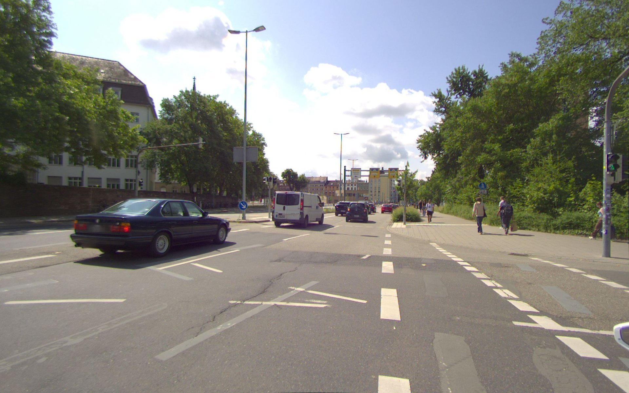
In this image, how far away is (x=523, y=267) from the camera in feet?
24.2

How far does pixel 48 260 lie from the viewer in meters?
7.00

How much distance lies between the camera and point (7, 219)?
1978cm

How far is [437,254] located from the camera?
9.15 meters

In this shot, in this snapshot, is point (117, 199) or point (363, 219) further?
point (117, 199)

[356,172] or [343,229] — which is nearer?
[343,229]

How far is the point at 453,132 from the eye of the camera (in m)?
26.8

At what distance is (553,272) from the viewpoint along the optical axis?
6825 mm

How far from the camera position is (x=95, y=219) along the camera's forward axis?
6.81 meters

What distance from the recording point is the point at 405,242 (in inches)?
468

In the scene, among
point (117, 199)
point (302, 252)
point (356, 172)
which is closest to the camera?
point (302, 252)

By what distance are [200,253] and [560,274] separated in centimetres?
826

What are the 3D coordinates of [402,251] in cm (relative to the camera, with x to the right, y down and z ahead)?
(253, 150, 953)

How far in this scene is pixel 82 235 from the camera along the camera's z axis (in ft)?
22.4

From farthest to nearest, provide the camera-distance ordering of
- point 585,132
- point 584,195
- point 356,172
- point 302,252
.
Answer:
point 356,172, point 585,132, point 584,195, point 302,252

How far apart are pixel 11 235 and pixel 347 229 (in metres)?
13.5

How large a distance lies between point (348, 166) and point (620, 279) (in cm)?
5158

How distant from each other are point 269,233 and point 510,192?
16975 mm

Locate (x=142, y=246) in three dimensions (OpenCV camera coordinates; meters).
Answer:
(-4.04, 1.07, 7.46)

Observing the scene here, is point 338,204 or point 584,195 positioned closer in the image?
point 584,195

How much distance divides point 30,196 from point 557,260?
3117 cm

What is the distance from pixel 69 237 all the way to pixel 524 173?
21.4 metres

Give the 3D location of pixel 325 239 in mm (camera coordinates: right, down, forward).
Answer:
(306, 1459, 11973)
